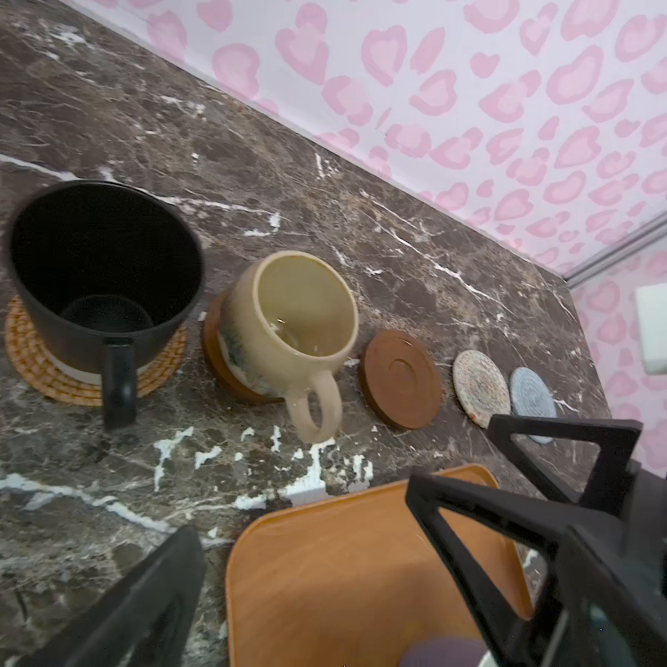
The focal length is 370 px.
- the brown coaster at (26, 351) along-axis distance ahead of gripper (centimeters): 15.3
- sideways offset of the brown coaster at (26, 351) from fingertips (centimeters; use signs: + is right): -22.5
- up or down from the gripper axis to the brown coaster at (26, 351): down
